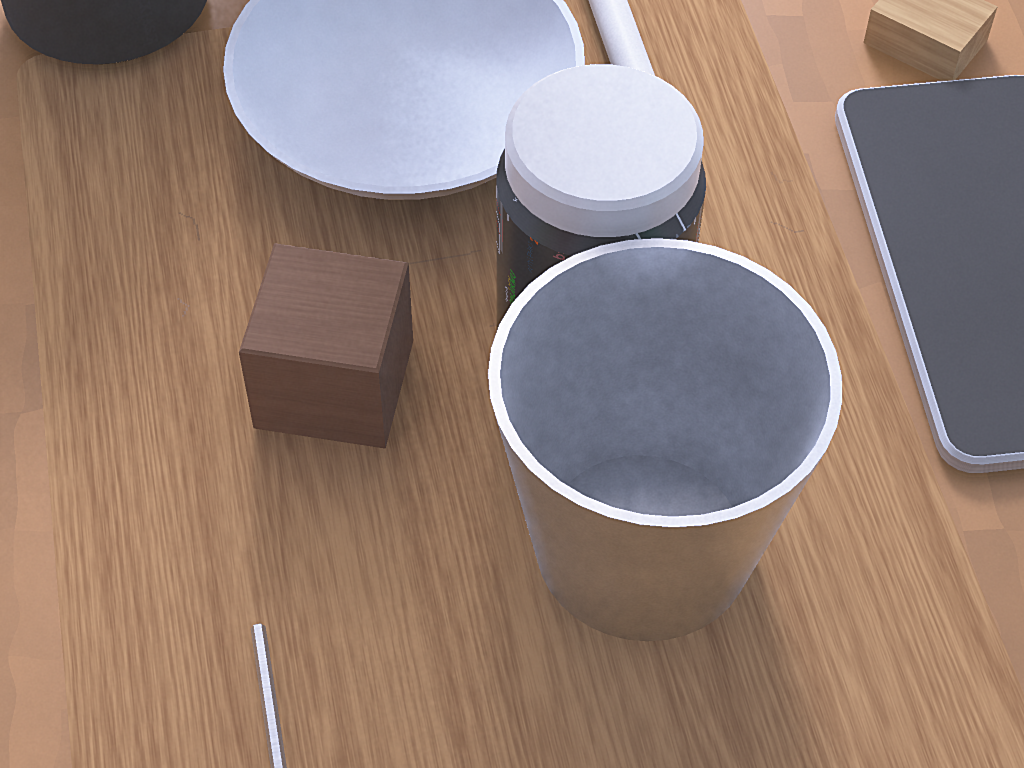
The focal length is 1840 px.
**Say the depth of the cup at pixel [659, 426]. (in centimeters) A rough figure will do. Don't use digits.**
fifty-five centimetres

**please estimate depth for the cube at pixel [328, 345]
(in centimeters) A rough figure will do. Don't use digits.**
fifty-four centimetres

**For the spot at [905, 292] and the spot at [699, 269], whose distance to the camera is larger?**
the spot at [905, 292]

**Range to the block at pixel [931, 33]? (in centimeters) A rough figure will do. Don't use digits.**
sixty-five centimetres

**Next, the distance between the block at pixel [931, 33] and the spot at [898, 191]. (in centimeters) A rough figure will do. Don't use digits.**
seven centimetres

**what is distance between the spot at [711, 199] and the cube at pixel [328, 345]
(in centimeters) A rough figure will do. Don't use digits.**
sixteen centimetres

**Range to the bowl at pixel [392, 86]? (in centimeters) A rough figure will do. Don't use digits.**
sixty-five centimetres

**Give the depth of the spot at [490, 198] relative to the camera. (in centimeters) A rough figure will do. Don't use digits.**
sixty-three centimetres

